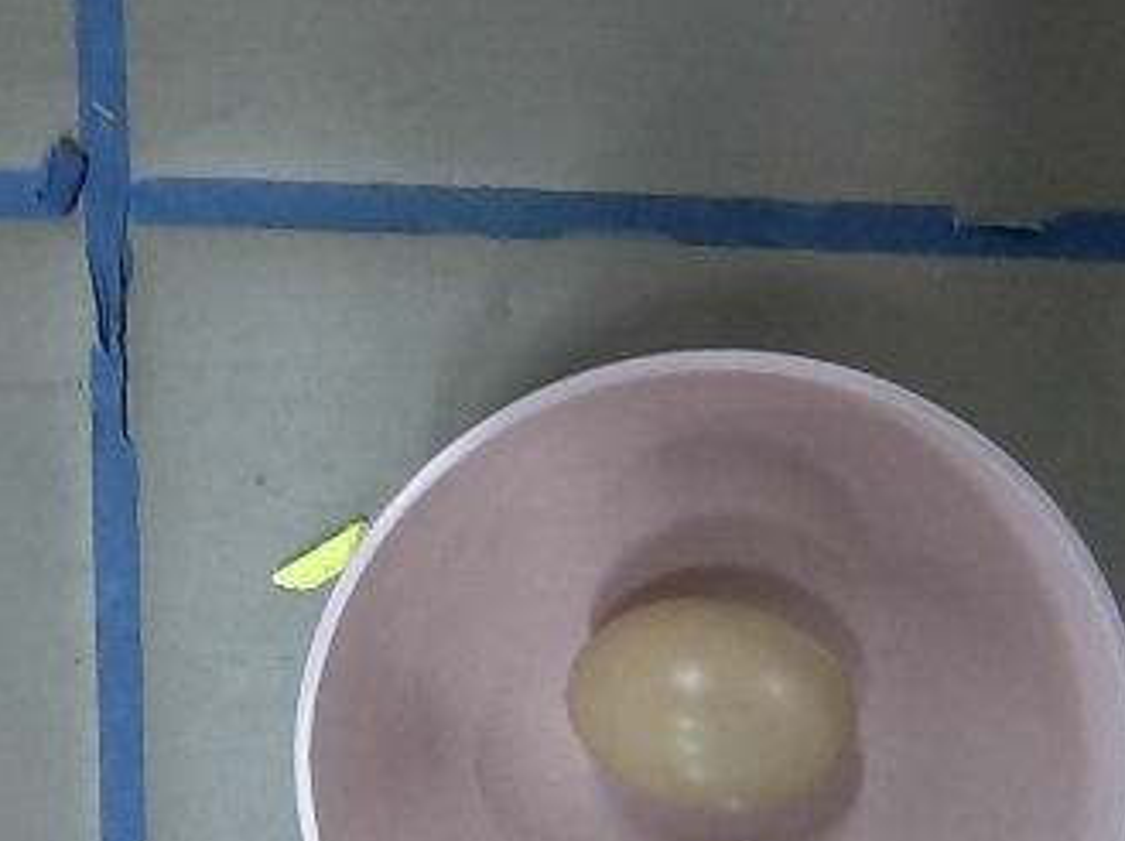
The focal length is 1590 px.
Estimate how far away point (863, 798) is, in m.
0.34
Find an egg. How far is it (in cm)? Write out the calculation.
Location: (719, 709)
Opposite edges: (569, 707), (856, 707)
Apparent size = 856 - 569 = 287 px
Real size ≈ 5.7 cm
Depth = focal length * real size / apparent size = 1590 * 5.7 / 287 = 31.6 cm
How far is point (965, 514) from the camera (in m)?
0.29
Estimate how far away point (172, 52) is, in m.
0.32
